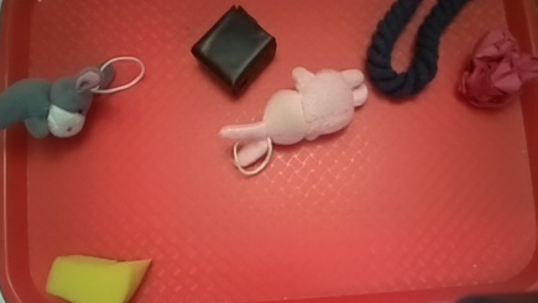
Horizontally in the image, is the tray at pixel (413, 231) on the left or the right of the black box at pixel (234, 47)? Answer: right
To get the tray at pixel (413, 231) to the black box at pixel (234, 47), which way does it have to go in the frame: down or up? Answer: up
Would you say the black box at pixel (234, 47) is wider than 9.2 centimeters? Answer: no
